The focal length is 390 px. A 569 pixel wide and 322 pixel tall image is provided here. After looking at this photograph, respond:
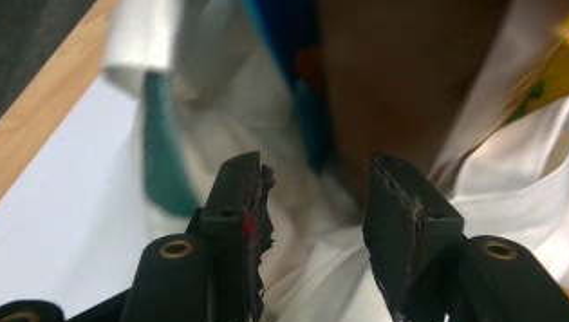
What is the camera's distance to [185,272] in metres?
0.064

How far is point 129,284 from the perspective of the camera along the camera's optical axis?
0.235m

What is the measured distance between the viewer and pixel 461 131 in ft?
0.335

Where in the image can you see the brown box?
(410, 56)

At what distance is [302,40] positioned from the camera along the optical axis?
15.0 centimetres

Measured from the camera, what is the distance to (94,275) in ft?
0.793

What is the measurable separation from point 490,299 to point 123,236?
234 mm

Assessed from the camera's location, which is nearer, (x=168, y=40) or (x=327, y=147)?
(x=168, y=40)

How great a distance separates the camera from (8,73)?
1243 mm

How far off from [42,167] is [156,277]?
0.273 m

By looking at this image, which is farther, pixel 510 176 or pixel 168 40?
pixel 510 176

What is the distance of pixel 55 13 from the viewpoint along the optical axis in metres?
1.318

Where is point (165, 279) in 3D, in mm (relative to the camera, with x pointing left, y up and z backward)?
(19, -19, -62)

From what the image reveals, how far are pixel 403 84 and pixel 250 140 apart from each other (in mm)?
128

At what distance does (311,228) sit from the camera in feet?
0.662

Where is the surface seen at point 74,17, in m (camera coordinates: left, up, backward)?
(0.695, 0.476, -1.290)

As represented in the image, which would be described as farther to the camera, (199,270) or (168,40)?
(168,40)
